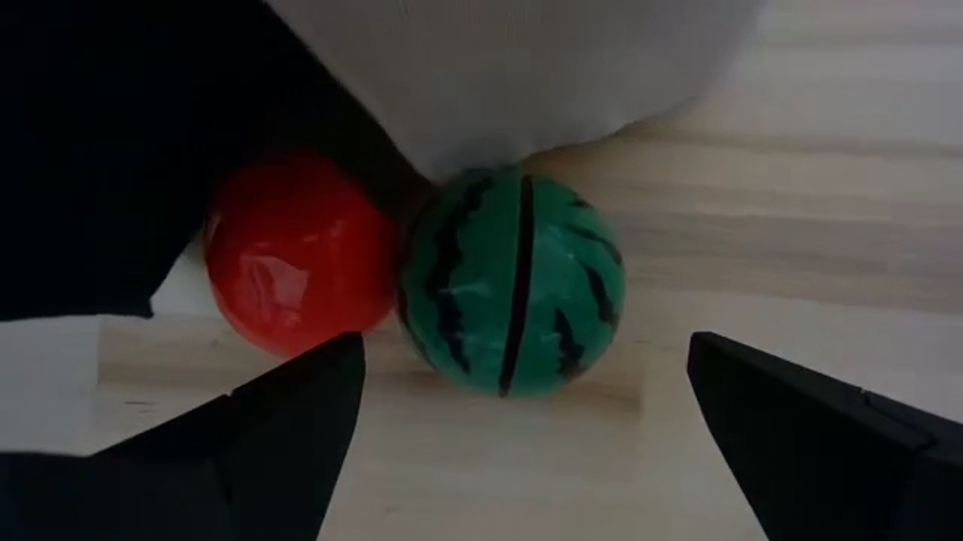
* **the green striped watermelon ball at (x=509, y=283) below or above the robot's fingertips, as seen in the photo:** above
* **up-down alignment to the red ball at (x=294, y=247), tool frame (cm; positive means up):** +2.3
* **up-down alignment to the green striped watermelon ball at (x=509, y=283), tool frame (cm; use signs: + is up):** +1.8
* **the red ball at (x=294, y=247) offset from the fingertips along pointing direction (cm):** 1.3
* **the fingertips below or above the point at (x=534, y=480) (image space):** above
